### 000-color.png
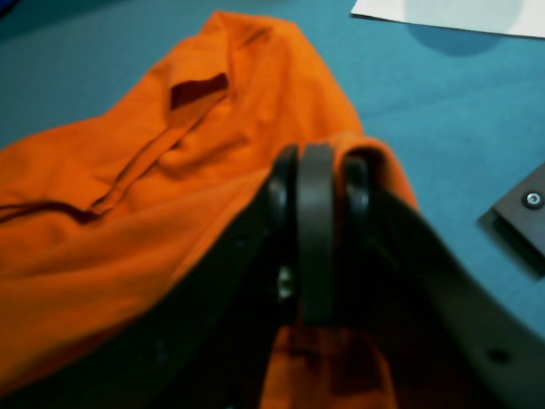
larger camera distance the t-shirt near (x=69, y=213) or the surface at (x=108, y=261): t-shirt near (x=69, y=213)
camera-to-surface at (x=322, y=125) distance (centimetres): 22.8
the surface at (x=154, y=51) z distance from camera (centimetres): 31.1
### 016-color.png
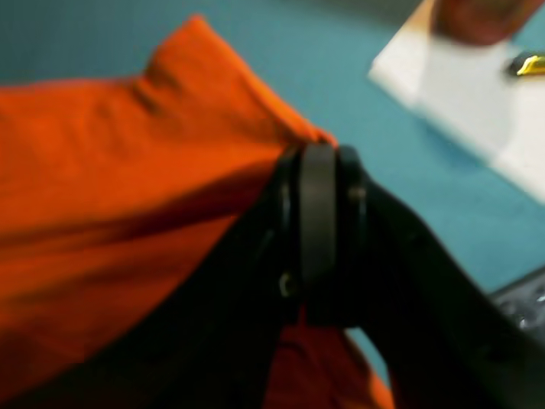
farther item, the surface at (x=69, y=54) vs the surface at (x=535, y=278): surface at (x=69, y=54)
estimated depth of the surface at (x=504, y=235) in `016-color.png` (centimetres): 23.2
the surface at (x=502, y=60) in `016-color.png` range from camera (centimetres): 25.4
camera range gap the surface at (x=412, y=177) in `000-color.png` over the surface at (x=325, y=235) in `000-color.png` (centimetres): 11.8
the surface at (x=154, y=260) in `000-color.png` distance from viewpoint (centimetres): 20.5
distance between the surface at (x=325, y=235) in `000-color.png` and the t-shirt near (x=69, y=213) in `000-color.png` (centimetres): 21.9
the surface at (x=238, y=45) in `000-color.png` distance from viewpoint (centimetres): 26.9
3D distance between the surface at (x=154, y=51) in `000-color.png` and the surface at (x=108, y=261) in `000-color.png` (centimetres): 16.8
